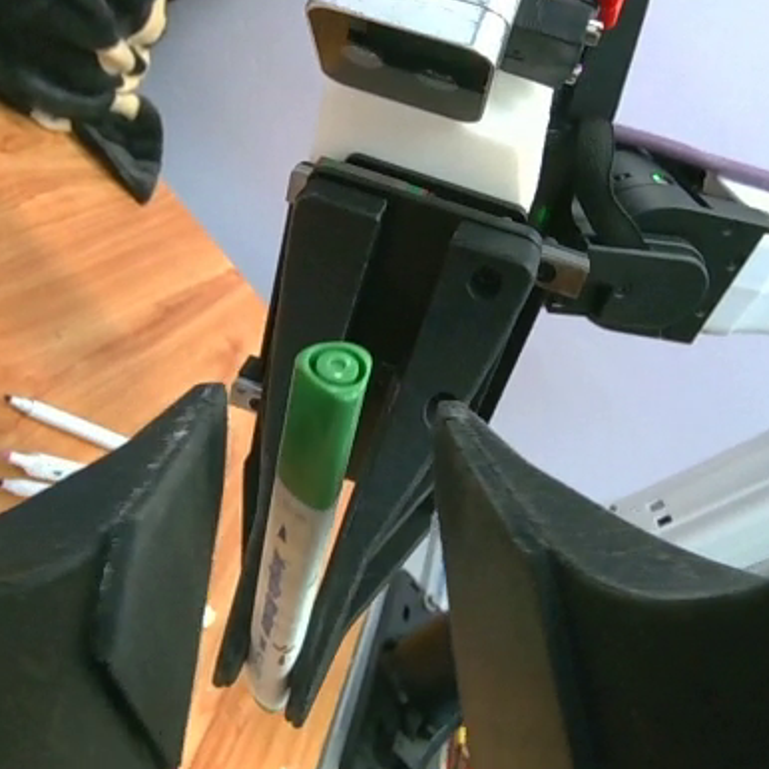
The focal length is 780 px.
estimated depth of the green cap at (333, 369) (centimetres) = 12.0
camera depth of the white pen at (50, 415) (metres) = 0.423
